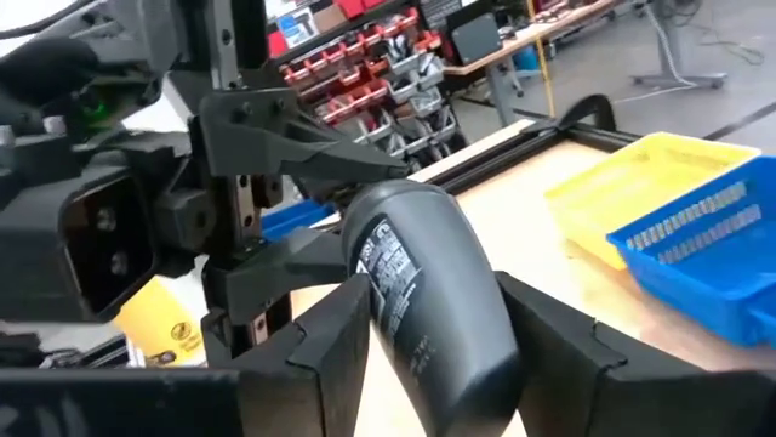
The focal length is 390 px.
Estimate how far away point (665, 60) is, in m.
2.543
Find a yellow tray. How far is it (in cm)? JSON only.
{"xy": [650, 171], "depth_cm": 43.0}
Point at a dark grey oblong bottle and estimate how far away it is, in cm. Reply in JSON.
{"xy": [440, 317], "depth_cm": 8.3}
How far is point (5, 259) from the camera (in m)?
0.122
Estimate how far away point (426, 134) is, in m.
2.252
